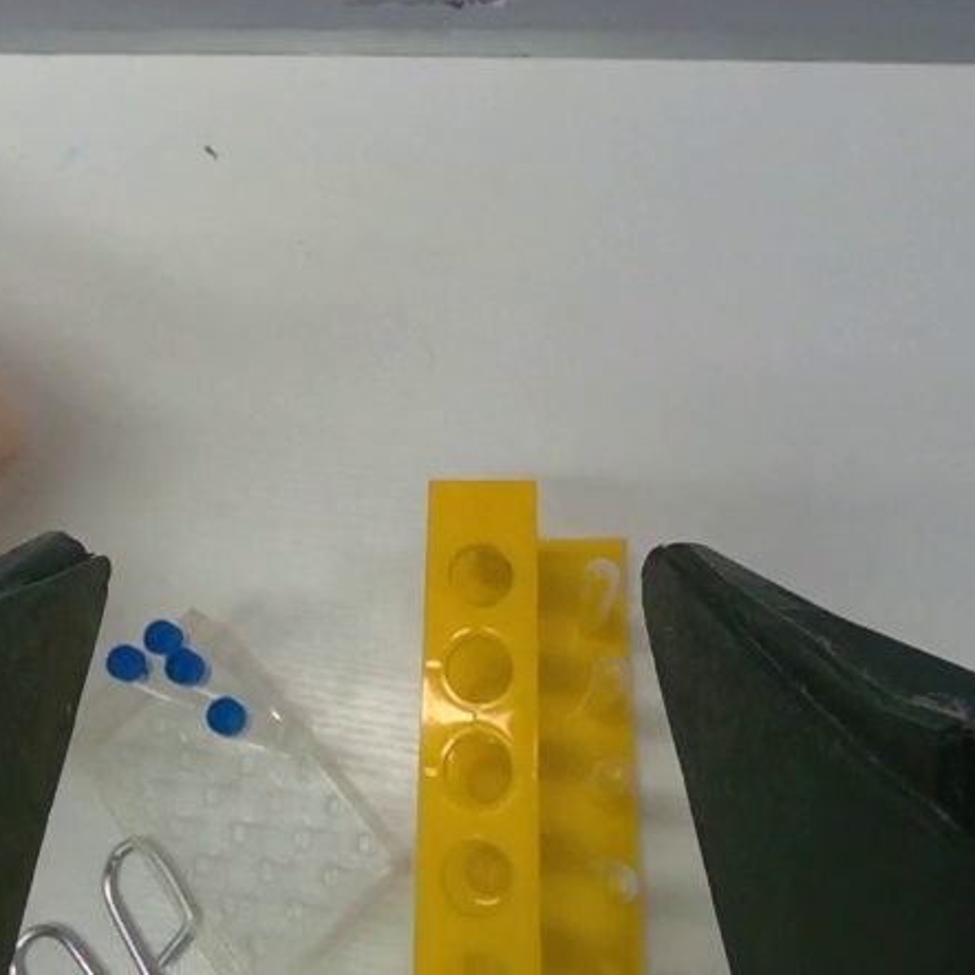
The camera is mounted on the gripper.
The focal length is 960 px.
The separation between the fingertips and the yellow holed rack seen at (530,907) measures 18.9 cm.
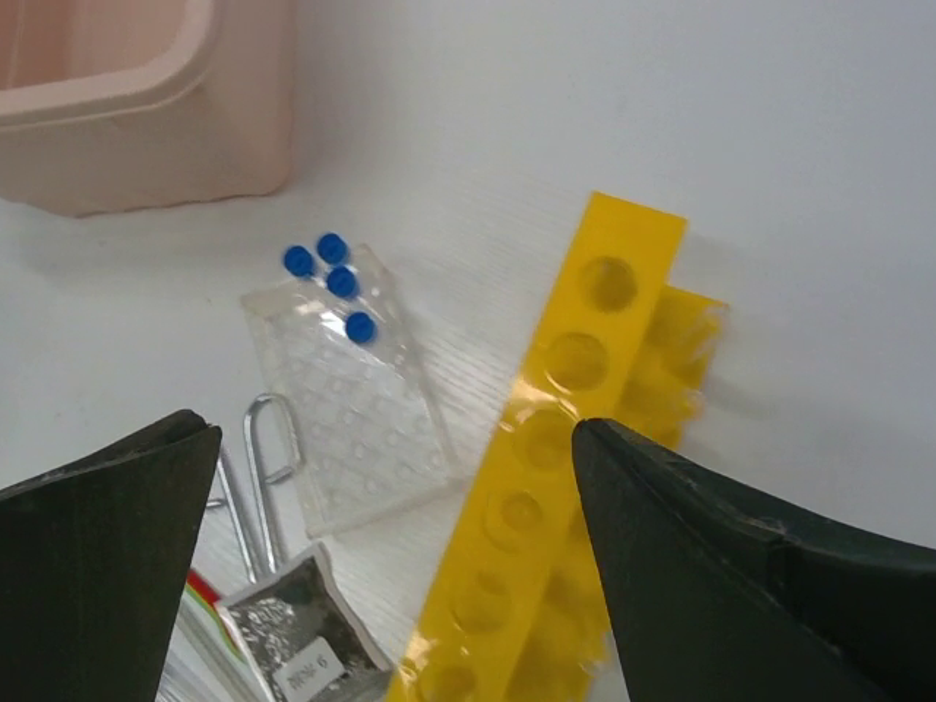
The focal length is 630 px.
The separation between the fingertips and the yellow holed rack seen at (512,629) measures 11.7 cm.
